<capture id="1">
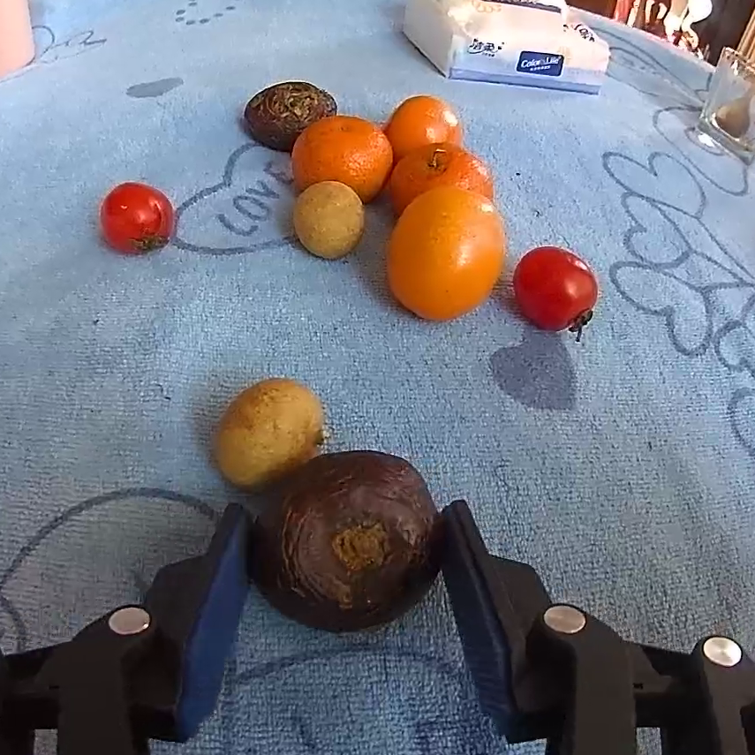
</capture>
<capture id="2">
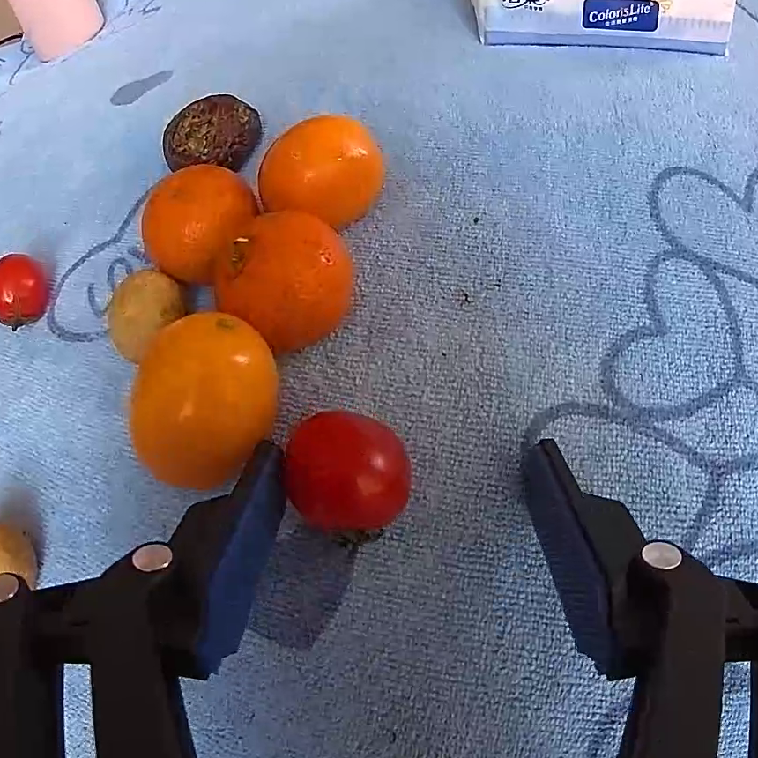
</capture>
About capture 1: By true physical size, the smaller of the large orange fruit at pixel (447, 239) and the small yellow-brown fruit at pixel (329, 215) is the small yellow-brown fruit.
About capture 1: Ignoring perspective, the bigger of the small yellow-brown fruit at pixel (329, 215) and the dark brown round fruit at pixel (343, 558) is the dark brown round fruit.
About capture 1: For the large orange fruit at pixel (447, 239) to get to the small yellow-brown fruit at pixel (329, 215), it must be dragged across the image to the left.
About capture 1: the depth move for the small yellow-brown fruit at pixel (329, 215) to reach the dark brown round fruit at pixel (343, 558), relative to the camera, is closer
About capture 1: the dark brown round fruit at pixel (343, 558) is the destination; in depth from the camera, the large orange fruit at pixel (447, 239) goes closer
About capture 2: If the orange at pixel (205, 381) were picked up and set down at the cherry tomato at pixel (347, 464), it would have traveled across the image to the right.
